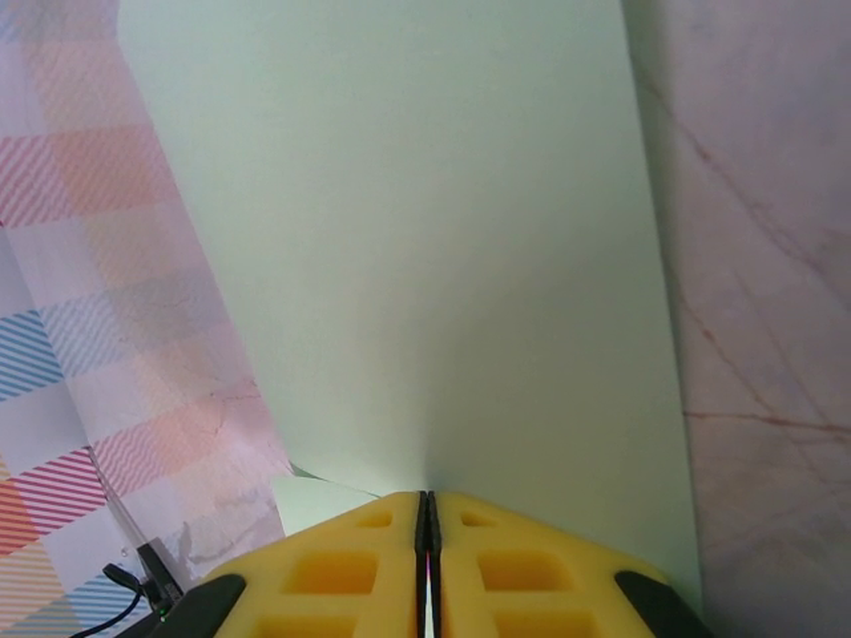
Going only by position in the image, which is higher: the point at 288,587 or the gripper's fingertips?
the gripper's fingertips

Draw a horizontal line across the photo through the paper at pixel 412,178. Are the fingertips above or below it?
below

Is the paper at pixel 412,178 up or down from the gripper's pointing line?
up

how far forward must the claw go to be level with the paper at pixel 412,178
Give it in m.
approx. 0.005 m

